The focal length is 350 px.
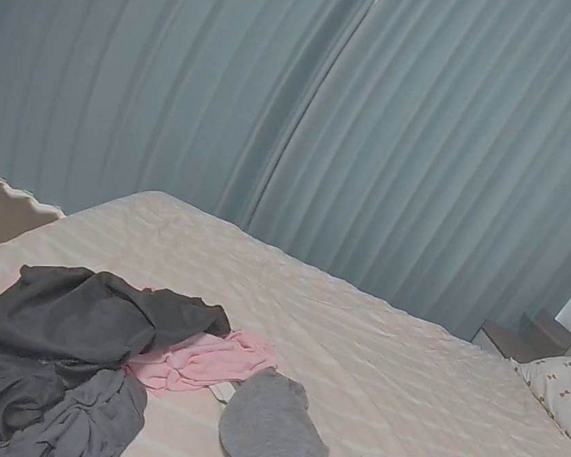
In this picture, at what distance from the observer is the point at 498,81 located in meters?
1.322

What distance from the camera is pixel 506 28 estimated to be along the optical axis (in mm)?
1260

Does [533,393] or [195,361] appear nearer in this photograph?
[195,361]

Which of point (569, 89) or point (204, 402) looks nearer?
point (204, 402)

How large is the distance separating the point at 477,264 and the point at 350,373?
1.114 meters

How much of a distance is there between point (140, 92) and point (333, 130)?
834 mm

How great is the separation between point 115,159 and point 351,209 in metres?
1.075

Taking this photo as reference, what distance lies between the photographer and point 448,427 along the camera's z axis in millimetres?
669

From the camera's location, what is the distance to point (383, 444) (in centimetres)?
55.5

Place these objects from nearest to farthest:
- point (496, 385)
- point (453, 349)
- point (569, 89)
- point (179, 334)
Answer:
point (179, 334)
point (496, 385)
point (453, 349)
point (569, 89)

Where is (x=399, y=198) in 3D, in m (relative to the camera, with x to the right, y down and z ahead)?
(0.481, -0.141, 1.506)

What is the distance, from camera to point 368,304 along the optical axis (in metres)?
1.194

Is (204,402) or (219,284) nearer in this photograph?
(204,402)

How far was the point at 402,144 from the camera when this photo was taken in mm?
1449

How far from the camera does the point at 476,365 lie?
1081 mm

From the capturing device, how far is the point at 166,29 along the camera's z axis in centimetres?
147.1

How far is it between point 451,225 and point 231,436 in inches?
54.47

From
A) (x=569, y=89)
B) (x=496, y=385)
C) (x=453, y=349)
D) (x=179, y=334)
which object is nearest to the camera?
(x=179, y=334)

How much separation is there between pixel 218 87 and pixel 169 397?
1275 millimetres

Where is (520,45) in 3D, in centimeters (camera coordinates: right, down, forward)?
(91.9, -85.7, 126.5)

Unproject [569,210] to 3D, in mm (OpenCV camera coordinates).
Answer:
(1363, -163, 1392)

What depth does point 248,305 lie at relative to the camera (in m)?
0.856

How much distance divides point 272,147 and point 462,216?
0.876 meters
